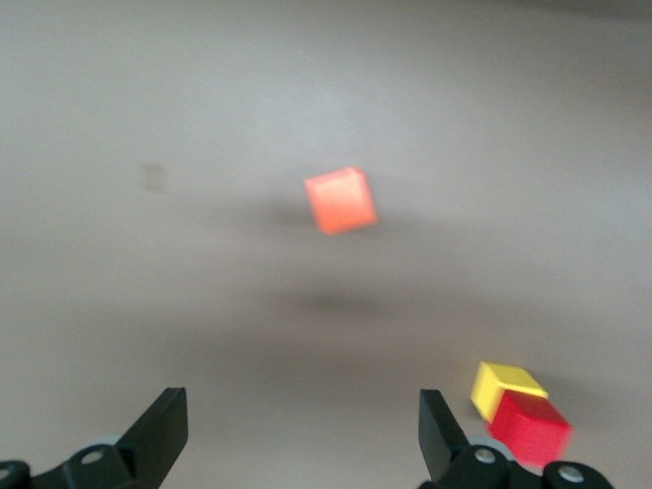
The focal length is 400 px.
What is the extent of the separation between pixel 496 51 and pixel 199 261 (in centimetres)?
37.0

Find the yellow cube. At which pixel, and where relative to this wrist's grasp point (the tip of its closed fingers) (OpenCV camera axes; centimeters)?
(505,384), offset (19.2, 7.7, 23.9)

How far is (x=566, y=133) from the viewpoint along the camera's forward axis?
0.40 meters

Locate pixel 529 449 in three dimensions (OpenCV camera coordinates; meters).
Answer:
(0.183, 0.184, 0.358)

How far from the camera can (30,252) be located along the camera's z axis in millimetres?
421

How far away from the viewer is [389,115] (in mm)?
396

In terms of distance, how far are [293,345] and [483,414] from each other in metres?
0.22

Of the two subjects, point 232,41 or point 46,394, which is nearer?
point 232,41

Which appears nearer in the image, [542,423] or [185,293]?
[542,423]

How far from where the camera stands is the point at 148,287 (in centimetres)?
43.1

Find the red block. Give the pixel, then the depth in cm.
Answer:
(530, 429), 35.4 cm

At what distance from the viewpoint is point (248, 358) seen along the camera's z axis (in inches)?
17.65

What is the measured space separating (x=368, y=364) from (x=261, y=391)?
5.04 inches

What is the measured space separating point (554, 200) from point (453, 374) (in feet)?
0.72

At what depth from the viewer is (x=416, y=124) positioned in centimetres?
39.8

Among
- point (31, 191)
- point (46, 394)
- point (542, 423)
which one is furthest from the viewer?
point (46, 394)

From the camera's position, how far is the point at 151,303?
43.4 centimetres

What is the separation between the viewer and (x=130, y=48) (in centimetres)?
38.2

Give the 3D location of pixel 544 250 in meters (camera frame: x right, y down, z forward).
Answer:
(0.232, 0.001, 0.423)
